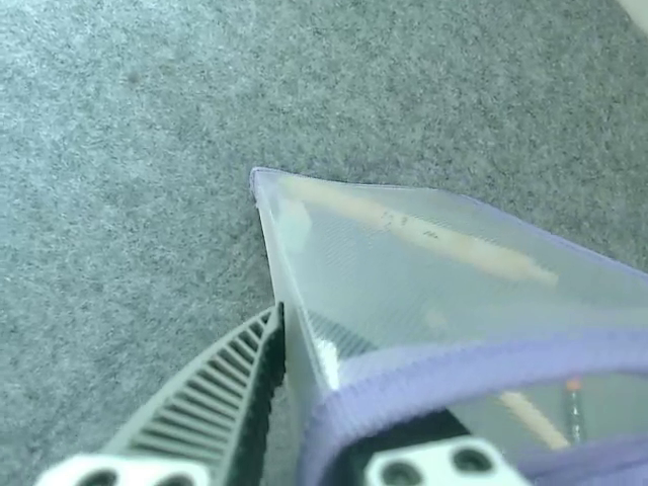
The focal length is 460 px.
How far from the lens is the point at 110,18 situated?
256 millimetres

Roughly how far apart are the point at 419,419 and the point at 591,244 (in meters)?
0.307

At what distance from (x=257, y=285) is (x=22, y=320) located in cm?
11.9

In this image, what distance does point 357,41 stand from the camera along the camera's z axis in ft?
0.978

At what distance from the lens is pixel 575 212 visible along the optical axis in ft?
1.095

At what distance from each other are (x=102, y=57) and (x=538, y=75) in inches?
11.49

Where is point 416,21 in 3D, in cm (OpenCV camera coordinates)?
(6.4, -15.1, 31.2)

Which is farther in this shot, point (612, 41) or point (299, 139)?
point (612, 41)

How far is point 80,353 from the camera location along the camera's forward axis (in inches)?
9.29

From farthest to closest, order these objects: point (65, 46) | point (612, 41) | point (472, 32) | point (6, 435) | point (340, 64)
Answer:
point (612, 41) > point (472, 32) > point (340, 64) > point (65, 46) > point (6, 435)

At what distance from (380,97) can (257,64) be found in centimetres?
8.1

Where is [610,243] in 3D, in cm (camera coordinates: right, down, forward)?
(21.3, 0.0, 34.0)

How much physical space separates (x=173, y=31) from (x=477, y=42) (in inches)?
8.07

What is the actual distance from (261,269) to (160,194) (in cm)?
7.0

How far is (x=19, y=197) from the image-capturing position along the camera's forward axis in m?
0.235

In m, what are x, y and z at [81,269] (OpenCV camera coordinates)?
(-0.126, 0.013, 0.240)

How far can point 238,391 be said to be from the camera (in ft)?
0.332

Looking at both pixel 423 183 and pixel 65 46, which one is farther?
pixel 423 183

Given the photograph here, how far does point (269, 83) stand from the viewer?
278 millimetres

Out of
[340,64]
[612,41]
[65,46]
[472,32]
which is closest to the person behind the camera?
[65,46]

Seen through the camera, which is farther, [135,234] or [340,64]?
[340,64]

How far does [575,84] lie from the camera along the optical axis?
0.346m

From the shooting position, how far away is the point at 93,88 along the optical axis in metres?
0.250
